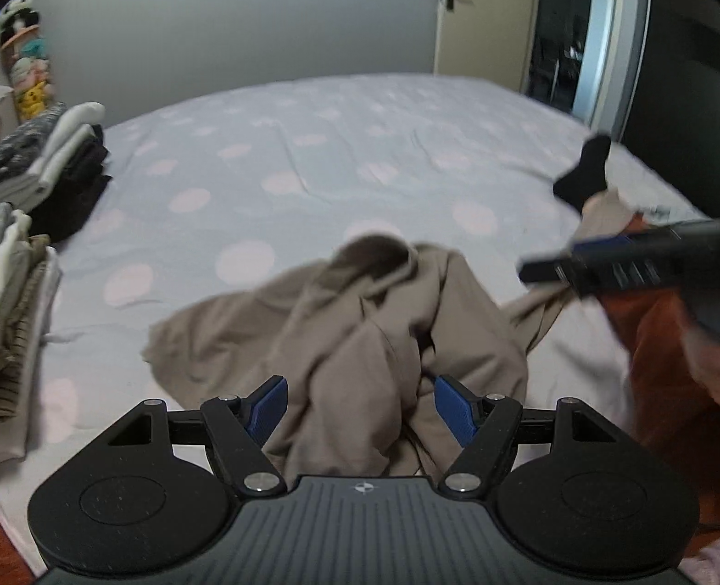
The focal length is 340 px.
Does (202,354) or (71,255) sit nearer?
(202,354)

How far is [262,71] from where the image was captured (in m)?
1.652

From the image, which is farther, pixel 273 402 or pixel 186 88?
pixel 186 88

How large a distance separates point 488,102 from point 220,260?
1046 mm

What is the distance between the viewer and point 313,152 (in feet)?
1.942

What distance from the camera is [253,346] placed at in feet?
0.971

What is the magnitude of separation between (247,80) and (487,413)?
214.2 cm

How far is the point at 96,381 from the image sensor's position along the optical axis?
0.839 ft

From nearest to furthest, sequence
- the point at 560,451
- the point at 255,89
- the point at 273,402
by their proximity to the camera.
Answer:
the point at 560,451, the point at 273,402, the point at 255,89

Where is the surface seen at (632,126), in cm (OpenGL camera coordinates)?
(162.1, 100.8, -136.7)

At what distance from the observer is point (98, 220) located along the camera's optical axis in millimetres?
445

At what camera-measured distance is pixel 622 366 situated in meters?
0.284

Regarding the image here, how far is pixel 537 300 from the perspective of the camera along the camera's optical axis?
1.086 feet

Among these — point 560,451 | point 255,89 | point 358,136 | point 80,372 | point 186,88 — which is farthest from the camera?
point 186,88

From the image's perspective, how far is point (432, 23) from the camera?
166.5 centimetres

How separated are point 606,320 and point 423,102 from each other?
2.696 feet

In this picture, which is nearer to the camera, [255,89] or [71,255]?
[71,255]

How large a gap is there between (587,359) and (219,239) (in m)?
0.450

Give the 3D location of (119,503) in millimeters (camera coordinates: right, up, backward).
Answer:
(-48, -41, -45)

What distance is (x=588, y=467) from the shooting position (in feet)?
0.187

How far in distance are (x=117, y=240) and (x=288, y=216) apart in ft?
0.875

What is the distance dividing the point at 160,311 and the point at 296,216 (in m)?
0.215

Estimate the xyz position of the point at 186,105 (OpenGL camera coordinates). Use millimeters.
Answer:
(-596, 644, -934)
